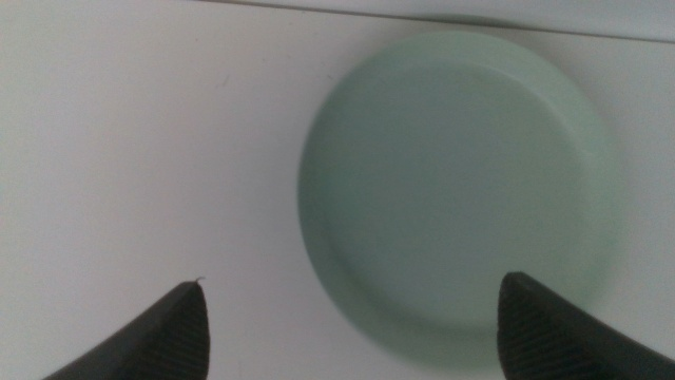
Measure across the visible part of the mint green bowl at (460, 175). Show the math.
Actual span ~ 20.1 cm
Edges: (323, 284), (590, 104)
Span in the image = sqrt((590 - 323)**2 + (284 - 104)**2) = 322 px
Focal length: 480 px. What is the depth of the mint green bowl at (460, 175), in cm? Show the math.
Depth = focal length * actual span / span in the image = 480 * 20.1 / 322 = 30.0 cm
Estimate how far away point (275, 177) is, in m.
0.285
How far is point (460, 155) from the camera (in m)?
0.295
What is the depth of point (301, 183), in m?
0.284
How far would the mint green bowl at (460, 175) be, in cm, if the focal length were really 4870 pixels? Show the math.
Depth = focal length * actual span / span in the image = 4870 * 20.1 / 322 = 304.0 cm
